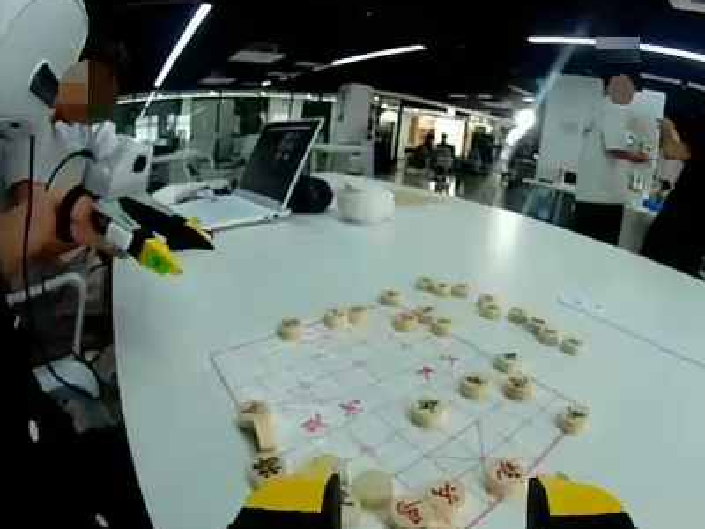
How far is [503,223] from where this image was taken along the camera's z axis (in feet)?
3.353

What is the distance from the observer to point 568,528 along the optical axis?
6.0 centimetres

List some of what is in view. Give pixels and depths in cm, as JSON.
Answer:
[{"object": "thin gridded chessboard", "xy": [369, 408], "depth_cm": 28.8}]

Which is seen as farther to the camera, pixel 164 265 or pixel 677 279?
pixel 677 279

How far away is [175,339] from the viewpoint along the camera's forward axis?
0.378 m

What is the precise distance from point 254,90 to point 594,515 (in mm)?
6627

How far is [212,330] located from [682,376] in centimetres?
56.5

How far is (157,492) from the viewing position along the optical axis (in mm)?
193

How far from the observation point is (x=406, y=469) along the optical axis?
22.5 cm

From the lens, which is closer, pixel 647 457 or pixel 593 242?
pixel 647 457

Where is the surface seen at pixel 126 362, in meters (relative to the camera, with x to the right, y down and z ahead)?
(-0.244, 0.091, 0.330)

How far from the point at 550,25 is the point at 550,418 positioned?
4.554 meters

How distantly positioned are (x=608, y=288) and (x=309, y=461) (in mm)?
613

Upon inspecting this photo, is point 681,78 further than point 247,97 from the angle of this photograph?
No

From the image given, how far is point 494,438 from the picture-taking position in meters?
0.250

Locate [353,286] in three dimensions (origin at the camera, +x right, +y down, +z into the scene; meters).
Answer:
(0.001, 0.031, 0.524)

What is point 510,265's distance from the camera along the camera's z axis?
2.135 ft

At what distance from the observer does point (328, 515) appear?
8.1cm
